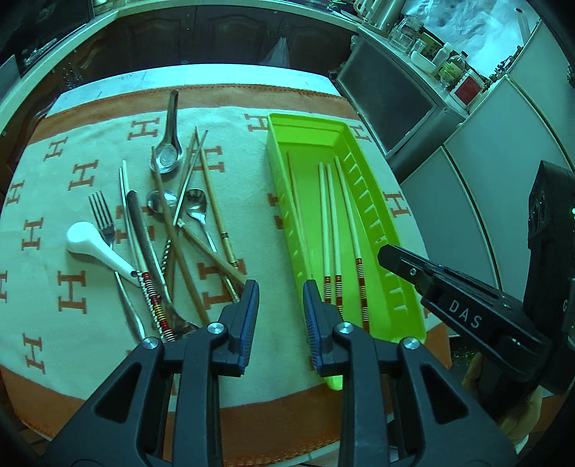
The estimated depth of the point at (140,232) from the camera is 18.3 centimetres.
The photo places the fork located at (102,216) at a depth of 18.4 centimetres.
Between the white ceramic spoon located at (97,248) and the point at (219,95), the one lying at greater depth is the point at (219,95).
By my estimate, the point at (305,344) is 19.1 centimetres from the camera.
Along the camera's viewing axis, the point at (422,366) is 5.3 centimetres out.
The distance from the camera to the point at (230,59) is 77.6 centimetres.
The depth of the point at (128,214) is 19.1 centimetres.
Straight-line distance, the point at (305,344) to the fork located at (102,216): 25.2 centimetres.
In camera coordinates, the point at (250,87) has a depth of 33.8 centimetres.
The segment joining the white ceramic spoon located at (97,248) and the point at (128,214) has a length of 5.0 centimetres.
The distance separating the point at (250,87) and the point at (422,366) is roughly 42.5 centimetres.
